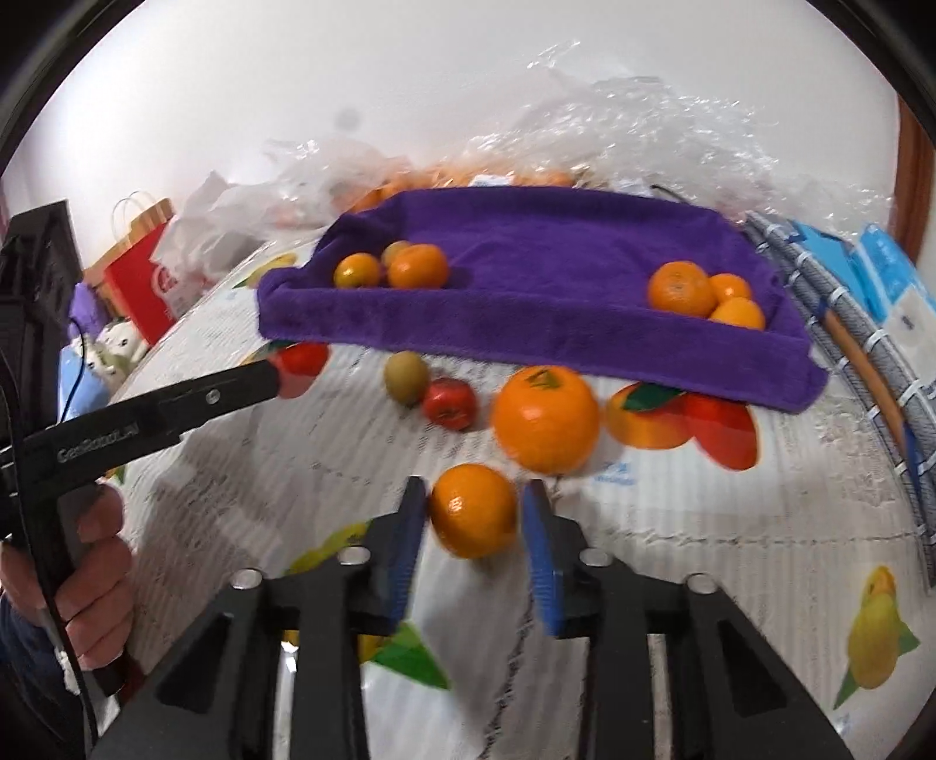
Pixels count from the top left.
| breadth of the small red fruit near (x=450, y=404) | 2.3 centimeters |
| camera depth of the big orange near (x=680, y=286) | 17.2 centimeters |
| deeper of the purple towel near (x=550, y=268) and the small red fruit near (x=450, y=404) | The purple towel |
